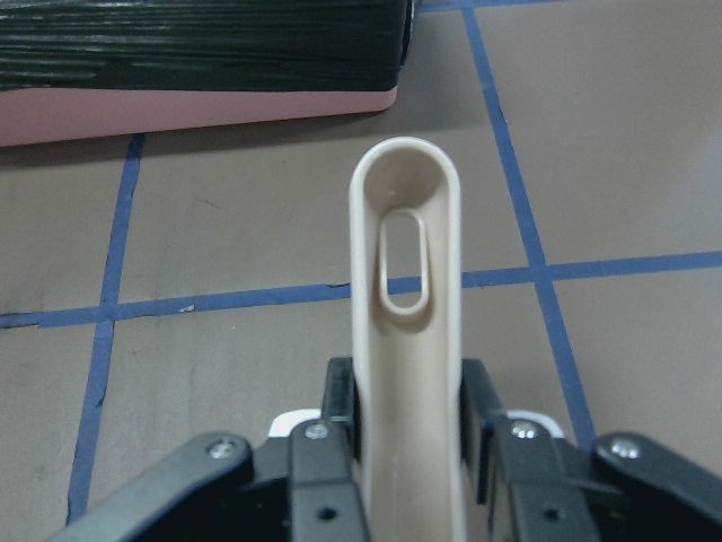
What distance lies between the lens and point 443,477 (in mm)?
154

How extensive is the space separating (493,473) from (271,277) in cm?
20.5

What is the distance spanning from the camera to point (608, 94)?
35.1cm

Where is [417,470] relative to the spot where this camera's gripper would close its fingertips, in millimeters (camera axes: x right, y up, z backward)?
(3, -22, -1)

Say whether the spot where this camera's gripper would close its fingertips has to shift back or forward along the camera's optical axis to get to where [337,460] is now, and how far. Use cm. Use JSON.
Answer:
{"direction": "back", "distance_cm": 6.2}

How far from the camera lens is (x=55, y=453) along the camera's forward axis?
0.254 metres

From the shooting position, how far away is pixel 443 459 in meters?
0.154

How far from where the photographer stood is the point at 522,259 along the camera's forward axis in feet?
0.965

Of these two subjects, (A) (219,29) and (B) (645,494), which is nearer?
(B) (645,494)

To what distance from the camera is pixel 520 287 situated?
0.286m

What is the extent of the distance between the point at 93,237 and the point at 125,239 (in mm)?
21

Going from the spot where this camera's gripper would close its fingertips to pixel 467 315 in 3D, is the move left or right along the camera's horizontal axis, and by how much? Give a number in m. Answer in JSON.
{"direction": "right", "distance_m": 0.040}

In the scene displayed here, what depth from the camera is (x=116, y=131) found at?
34.1cm

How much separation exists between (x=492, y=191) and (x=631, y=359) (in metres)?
0.121

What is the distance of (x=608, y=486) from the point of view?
10.0 centimetres

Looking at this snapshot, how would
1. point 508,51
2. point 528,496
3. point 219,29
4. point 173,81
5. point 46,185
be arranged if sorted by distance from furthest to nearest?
point 508,51 → point 46,185 → point 173,81 → point 219,29 → point 528,496

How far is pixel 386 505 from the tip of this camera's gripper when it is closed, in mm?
35

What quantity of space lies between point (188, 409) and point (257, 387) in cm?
3.5

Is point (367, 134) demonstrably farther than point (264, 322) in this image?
Yes

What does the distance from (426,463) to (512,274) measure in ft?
0.508

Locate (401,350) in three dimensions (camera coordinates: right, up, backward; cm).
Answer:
(1.0, -2.6, -16.8)

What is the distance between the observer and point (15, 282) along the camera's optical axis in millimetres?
302

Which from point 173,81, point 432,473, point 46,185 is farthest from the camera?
point 46,185

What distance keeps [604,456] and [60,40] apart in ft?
1.035

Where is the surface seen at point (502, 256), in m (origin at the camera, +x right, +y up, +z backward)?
(0.074, 0.007, -0.296)

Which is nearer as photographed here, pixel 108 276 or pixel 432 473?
pixel 432 473

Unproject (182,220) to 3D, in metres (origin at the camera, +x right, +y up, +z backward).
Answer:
(-0.113, 0.029, -0.318)
